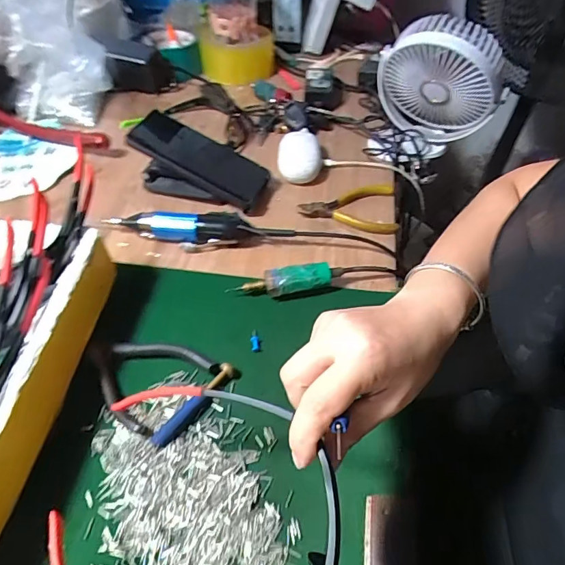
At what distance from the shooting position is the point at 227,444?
34.6cm

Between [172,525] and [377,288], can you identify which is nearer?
[172,525]

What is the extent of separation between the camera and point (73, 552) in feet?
0.988

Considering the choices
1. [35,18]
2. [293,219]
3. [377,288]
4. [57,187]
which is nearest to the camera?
[377,288]

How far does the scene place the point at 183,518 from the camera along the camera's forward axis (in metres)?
0.311

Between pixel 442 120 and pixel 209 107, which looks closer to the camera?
pixel 442 120

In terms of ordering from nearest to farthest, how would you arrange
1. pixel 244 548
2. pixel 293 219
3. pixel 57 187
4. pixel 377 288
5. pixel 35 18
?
pixel 244 548 → pixel 377 288 → pixel 293 219 → pixel 57 187 → pixel 35 18

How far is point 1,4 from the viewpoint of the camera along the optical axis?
66.4cm

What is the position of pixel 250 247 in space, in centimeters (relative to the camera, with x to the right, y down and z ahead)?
(-3.7, -4.1, 49.9)

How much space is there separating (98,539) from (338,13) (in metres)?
1.008

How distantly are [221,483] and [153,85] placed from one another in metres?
0.672

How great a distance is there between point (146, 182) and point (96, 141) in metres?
0.101

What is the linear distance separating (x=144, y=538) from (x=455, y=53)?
1.879 ft

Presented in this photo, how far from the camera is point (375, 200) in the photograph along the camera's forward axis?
564 mm

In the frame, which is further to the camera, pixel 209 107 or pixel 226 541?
pixel 209 107

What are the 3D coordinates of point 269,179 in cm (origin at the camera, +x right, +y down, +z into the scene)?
(-1.6, -13.4, 56.5)

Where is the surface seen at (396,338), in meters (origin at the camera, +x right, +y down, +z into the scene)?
(0.062, 0.031, 0.233)

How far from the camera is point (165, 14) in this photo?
974mm

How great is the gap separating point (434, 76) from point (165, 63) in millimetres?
445

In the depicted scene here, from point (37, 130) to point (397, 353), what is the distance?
0.631m

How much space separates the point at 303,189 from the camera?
0.580m

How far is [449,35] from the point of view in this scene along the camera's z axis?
1.633ft

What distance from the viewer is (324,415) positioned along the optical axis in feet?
0.710
